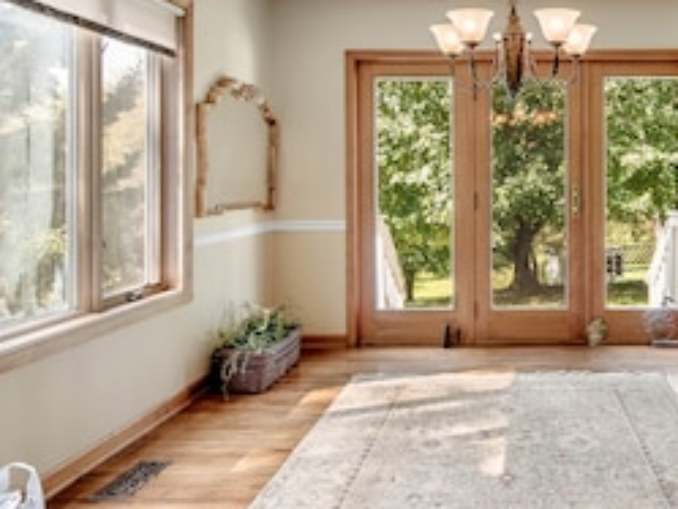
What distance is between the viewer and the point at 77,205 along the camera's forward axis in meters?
3.96

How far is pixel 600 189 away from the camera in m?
5.72

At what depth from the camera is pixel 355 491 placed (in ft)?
11.1

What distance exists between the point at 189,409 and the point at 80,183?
1431 mm

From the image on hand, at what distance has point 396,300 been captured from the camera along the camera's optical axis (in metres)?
6.17

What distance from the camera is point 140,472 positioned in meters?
3.83

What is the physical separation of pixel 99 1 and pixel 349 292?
292 centimetres

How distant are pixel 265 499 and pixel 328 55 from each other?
3531 mm

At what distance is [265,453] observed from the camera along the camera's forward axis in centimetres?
396

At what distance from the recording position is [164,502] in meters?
3.48

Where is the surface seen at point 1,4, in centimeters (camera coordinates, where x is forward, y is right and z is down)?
(331, -122, -95)

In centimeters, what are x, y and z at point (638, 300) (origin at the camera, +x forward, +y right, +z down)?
(581, 220, 35)

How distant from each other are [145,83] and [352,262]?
2198 mm

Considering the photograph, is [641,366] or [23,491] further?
[641,366]

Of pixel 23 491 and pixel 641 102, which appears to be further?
pixel 641 102

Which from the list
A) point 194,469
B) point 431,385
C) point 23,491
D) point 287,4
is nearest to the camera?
point 23,491

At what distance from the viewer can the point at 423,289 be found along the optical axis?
611 centimetres

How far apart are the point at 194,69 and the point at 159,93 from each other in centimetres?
29

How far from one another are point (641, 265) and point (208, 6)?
344 cm

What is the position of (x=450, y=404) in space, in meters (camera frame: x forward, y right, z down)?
(4.54, 0.63, 0.80)

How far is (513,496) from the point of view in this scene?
126 inches

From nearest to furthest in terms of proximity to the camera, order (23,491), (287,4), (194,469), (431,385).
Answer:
1. (23,491)
2. (194,469)
3. (431,385)
4. (287,4)

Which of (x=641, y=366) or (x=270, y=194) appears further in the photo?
(x=270, y=194)
